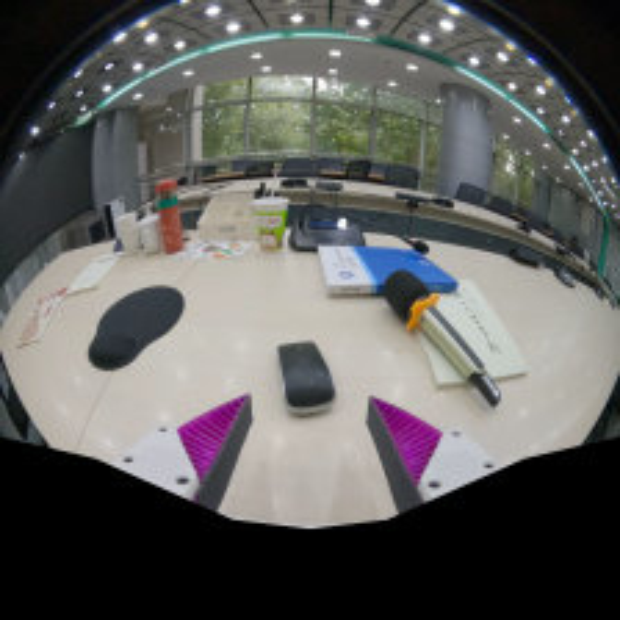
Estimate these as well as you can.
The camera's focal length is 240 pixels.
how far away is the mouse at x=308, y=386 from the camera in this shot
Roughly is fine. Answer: The mouse at x=308, y=386 sits about 10 in away.
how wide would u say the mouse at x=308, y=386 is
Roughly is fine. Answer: 2 in, roughly.
